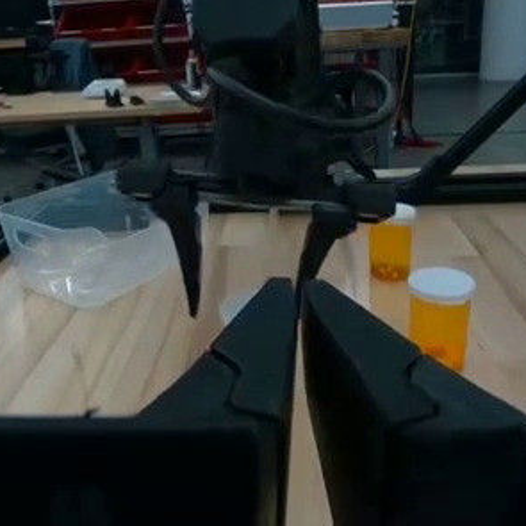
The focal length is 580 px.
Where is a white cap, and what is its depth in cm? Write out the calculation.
Location: (437, 284)
Edges: (409, 286), (475, 286)
Apparent span = 475 - 409 = 66 px
Physical span ≈ 4.5 cm
Depth = focal length · physical span / apparent span = 580 · 4.5 / 66 = 39.5 cm
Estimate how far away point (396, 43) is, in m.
2.273
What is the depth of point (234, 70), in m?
0.328
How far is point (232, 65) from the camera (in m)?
0.326
